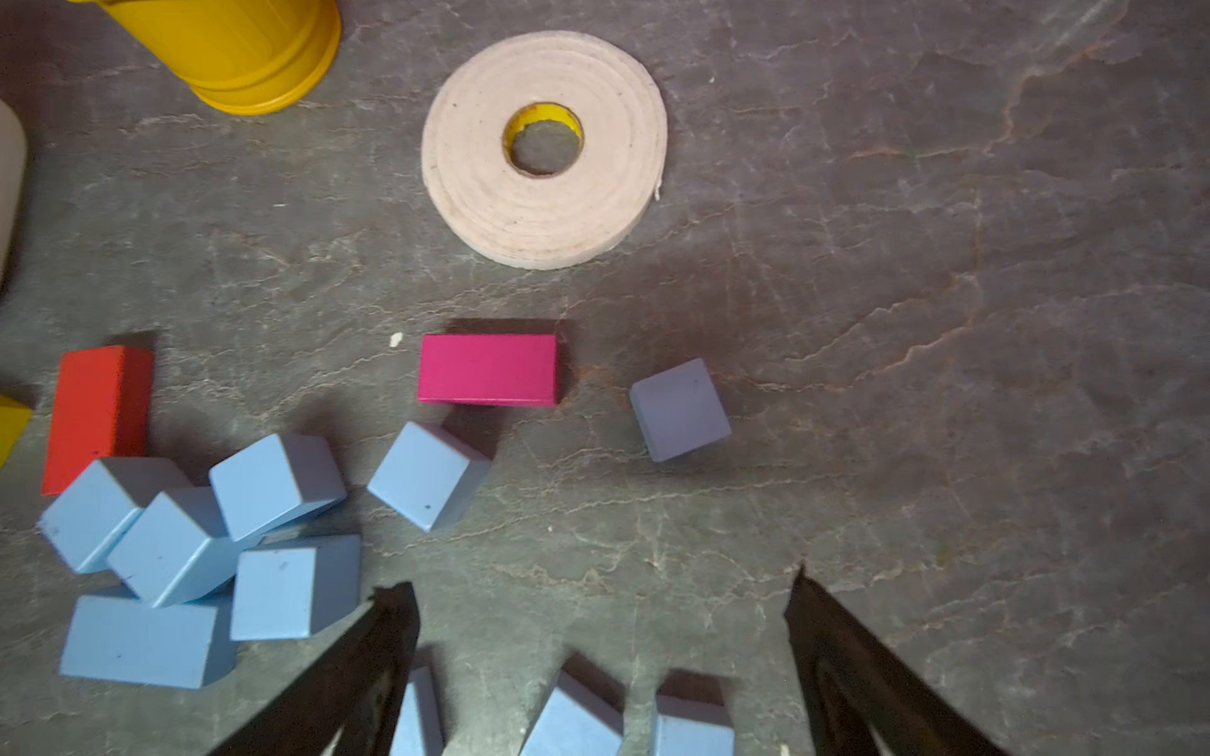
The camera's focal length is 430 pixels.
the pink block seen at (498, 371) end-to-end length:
6.0 centimeters
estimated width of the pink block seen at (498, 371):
2.9 centimeters
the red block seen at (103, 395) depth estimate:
18.9 centimeters
